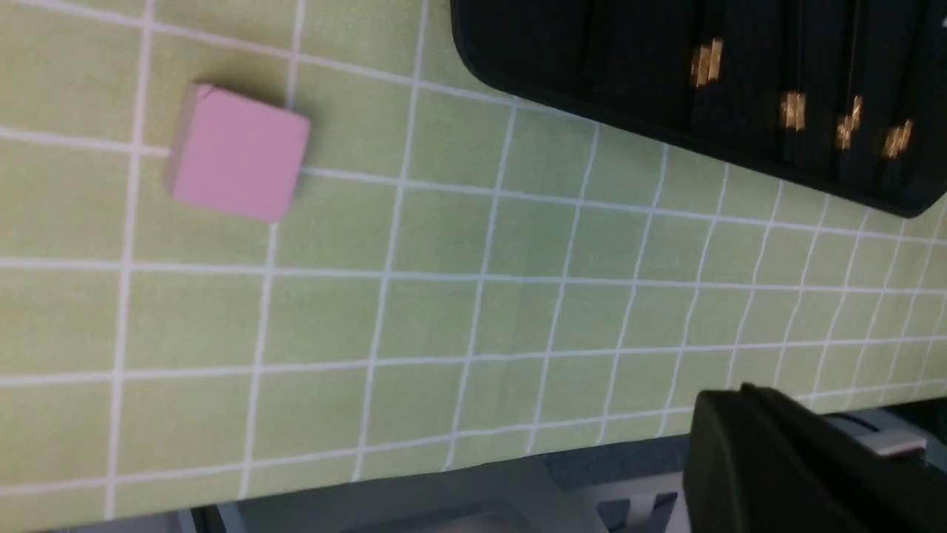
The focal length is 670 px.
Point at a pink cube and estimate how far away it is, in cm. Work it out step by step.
Location: (240, 155)
Edges: (174, 135), (299, 171)
Apparent size = sqrt((299 - 174)^2 + (171 - 135)^2) = 130 px
Real size ≈ 4.1 cm
Distance = focal length * real size / apparent size = 670 * 4.1 / 130 = 21.1 cm
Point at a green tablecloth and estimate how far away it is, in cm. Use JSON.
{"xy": [444, 317], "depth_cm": 30.5}
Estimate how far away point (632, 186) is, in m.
0.341
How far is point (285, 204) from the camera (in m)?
0.221
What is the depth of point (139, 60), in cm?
22.2
